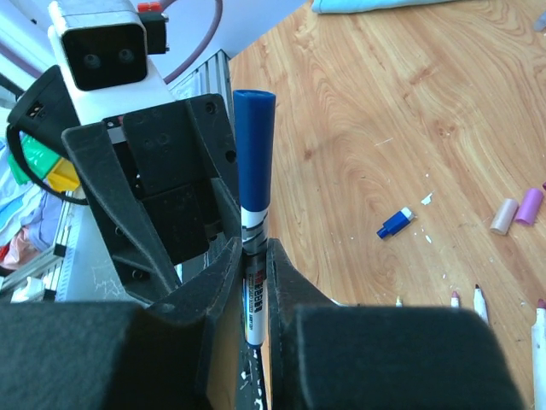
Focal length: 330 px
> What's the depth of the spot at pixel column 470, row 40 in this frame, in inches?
Somewhere near 15.1 in.
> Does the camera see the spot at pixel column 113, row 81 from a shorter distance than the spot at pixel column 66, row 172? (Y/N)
Y
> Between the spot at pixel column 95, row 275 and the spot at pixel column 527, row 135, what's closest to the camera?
It's the spot at pixel column 527, row 135.
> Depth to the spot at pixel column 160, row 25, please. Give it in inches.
I'd say 7.2 in.
